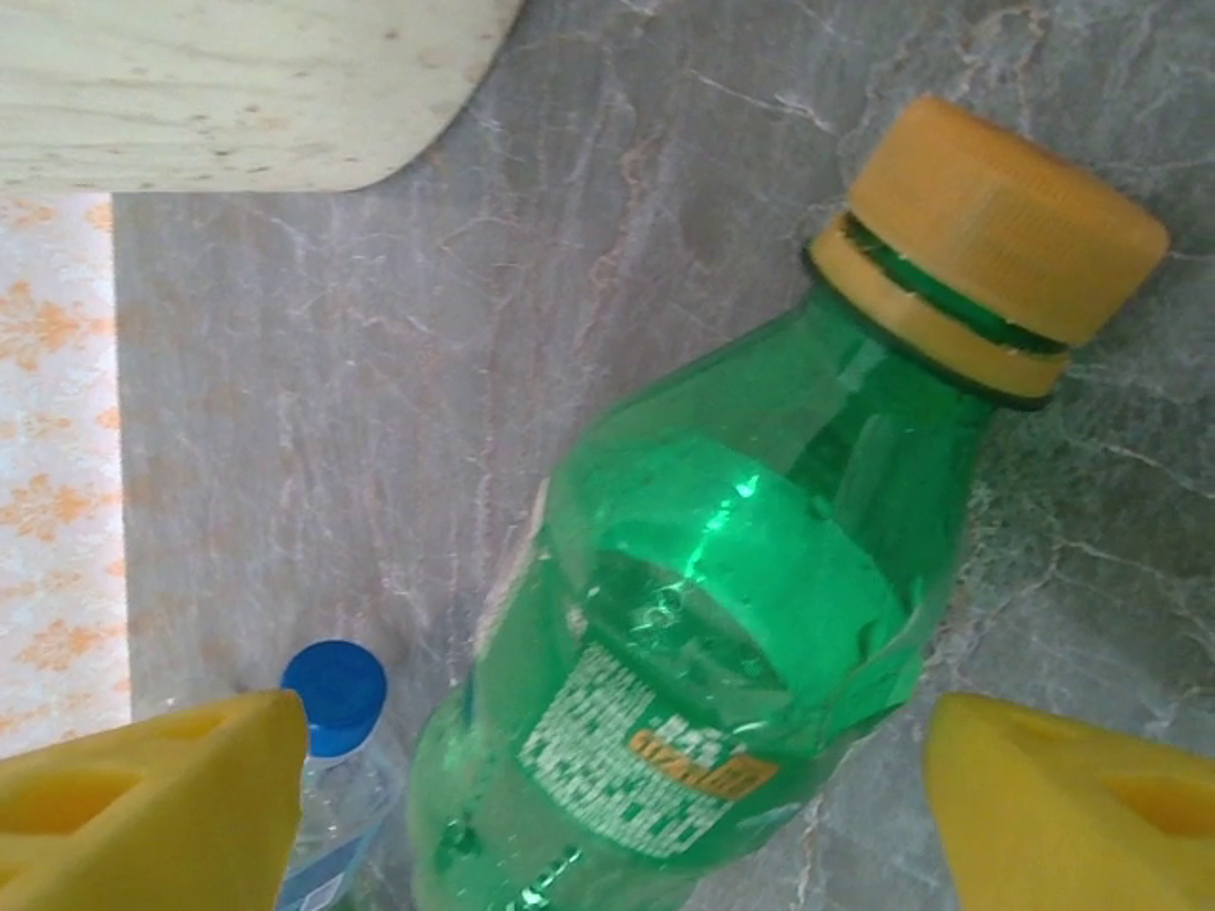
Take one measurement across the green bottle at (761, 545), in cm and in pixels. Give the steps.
Real size ≈ 5.1 cm
Edges: (577, 439), (929, 642)
Size in pixels = √((929 − 577)² + (642 − 439)²) = 406 px
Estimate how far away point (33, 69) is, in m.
0.120
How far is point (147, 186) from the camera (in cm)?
17.5
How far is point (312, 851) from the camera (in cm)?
24.5
